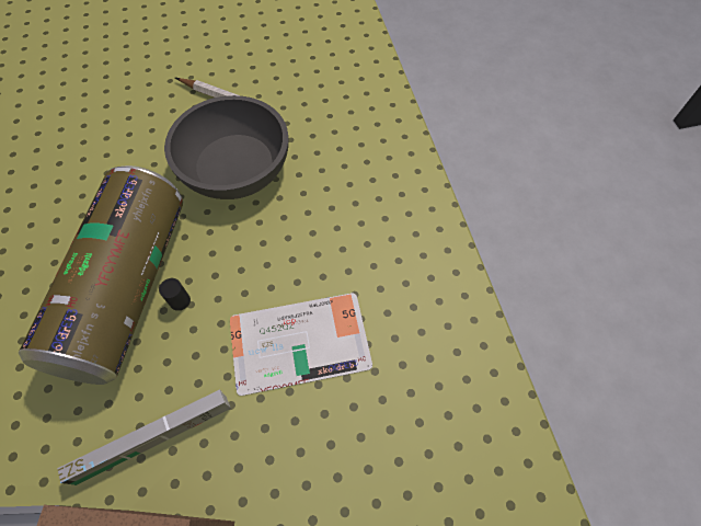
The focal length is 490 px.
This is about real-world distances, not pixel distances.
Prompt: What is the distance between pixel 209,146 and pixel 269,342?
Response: approximately 17.2 cm

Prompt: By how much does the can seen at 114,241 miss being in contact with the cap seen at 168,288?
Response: approximately 0.6 cm

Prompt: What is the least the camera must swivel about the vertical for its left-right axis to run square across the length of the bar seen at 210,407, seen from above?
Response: approximately 63°

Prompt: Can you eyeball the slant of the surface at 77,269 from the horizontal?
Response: approximately 8°

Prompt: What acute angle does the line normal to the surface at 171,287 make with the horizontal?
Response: approximately 90°

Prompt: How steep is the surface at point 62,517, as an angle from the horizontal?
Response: approximately 0°

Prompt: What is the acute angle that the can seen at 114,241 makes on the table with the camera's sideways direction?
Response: approximately 81°

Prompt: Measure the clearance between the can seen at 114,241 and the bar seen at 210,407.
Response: approximately 3.4 cm

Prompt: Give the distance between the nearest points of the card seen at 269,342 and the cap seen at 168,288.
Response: approximately 3.1 cm

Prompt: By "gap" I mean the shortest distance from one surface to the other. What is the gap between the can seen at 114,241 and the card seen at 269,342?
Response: approximately 5.4 cm

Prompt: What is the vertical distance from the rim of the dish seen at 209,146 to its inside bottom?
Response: approximately 2.7 cm

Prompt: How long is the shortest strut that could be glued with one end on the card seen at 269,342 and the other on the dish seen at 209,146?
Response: approximately 8.4 cm

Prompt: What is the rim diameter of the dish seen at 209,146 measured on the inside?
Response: approximately 8.2 cm

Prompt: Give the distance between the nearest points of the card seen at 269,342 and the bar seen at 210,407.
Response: approximately 0.7 cm

